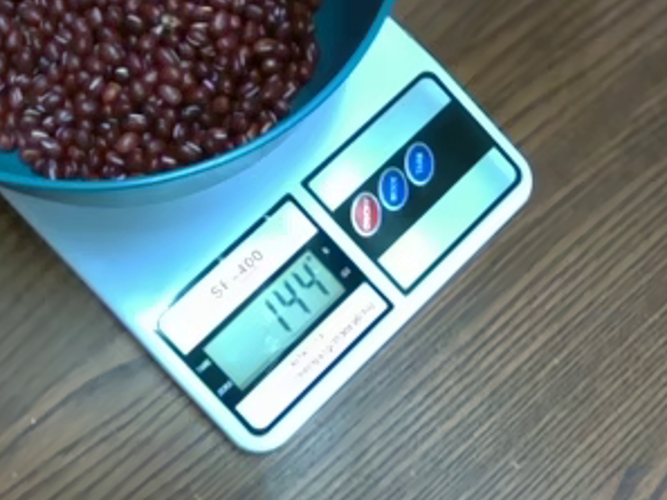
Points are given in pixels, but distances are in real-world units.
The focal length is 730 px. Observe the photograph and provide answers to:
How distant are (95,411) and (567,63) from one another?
0.238m

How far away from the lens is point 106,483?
248 millimetres

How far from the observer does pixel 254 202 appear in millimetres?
262

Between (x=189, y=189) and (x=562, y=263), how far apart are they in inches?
6.20

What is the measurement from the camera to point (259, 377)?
0.251 meters

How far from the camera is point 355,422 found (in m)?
0.268

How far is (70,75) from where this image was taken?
0.756 ft

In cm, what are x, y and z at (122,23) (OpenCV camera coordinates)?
(-6.8, -7.2, 23.2)

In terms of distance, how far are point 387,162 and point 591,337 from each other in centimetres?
10.6

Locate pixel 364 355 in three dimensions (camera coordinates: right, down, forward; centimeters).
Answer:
(1.1, 3.8, 26.1)

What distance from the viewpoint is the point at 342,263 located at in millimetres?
265

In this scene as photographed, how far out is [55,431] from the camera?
25.0cm

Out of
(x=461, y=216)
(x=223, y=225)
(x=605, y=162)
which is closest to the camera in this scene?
(x=223, y=225)

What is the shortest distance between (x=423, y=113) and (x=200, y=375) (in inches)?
5.05

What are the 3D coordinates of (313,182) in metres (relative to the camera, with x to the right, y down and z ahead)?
(-0.008, -0.024, 0.268)

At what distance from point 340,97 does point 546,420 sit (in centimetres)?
14.4

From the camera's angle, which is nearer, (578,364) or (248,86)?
(248,86)

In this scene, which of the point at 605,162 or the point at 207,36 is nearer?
the point at 207,36

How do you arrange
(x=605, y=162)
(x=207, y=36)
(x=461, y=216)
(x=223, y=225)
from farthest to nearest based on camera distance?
(x=605, y=162) → (x=461, y=216) → (x=223, y=225) → (x=207, y=36)

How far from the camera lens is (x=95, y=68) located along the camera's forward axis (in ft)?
0.754

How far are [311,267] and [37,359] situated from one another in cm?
10.5

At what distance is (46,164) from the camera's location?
224 mm

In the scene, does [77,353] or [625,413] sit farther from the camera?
[625,413]
